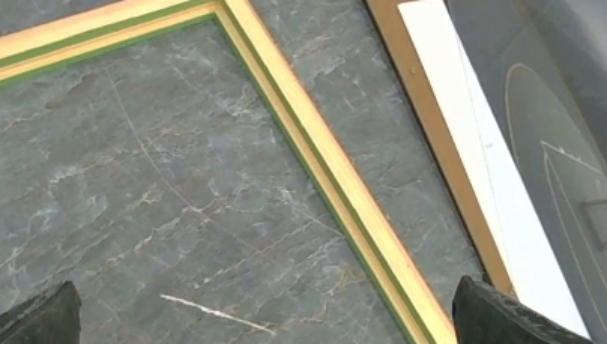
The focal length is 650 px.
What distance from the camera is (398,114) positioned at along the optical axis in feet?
1.507

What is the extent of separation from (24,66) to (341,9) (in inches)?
8.93

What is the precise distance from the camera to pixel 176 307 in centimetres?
36.4

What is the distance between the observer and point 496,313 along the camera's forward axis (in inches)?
4.89

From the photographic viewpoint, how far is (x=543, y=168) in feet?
1.487

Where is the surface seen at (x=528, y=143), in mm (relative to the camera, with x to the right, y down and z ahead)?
(155, -19, 460)

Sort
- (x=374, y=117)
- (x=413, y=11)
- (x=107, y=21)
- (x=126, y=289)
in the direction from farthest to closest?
1. (x=413, y=11)
2. (x=374, y=117)
3. (x=107, y=21)
4. (x=126, y=289)

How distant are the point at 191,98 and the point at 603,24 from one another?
32.3 cm

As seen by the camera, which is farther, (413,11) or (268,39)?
(413,11)

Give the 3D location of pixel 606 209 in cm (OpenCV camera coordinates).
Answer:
(20.5, 2.6, 44.8)

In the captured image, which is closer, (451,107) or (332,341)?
(332,341)

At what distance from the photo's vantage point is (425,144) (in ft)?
1.485

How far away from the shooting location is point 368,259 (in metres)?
0.398

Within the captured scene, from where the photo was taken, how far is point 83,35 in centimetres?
41.6

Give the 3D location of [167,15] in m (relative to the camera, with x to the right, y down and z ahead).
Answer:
(-0.092, -0.104, 0.442)

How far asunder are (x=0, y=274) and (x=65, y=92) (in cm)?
12.3

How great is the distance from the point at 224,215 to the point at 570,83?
0.275m

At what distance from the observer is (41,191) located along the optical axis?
37.6 cm

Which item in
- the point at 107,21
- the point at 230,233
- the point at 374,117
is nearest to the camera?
the point at 230,233

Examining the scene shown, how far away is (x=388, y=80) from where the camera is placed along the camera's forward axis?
0.471 meters

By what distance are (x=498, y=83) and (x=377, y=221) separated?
0.155 meters

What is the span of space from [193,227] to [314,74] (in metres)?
0.144

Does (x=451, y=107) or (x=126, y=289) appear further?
(x=451, y=107)
